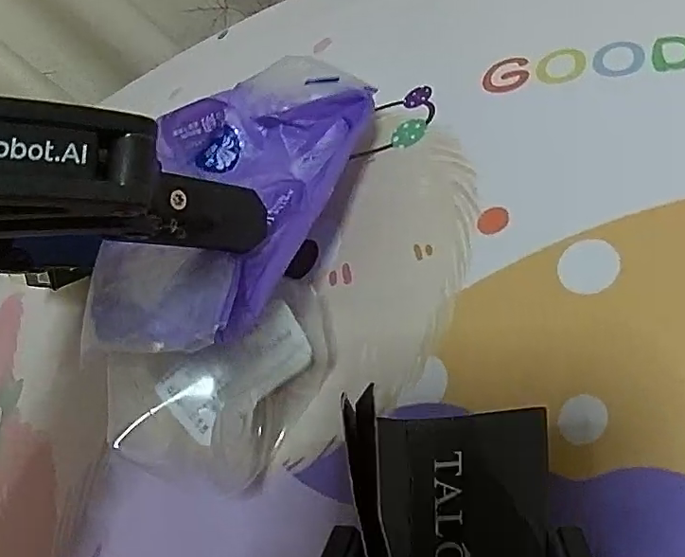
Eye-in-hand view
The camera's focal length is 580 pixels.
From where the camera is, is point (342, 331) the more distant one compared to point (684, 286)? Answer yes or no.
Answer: yes
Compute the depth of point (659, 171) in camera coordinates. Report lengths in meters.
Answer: around 0.149m
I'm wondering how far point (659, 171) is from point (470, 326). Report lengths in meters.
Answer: around 0.072m
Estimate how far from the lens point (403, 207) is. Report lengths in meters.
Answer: around 0.198m
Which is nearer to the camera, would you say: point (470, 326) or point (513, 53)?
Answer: point (470, 326)
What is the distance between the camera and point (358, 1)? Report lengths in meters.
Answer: around 0.323m
